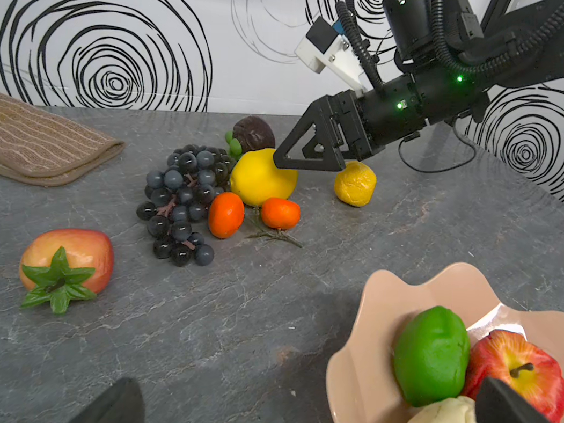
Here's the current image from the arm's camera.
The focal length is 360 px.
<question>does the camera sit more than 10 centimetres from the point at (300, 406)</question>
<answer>Yep.</answer>
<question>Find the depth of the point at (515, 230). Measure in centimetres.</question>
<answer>52.2 centimetres.</answer>
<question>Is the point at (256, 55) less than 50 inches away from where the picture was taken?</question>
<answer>Yep.</answer>
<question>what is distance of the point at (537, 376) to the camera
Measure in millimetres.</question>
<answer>232 millimetres.</answer>
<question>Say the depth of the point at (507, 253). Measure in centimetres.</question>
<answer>47.4 centimetres.</answer>
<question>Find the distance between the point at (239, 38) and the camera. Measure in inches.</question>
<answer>24.4 inches.</answer>
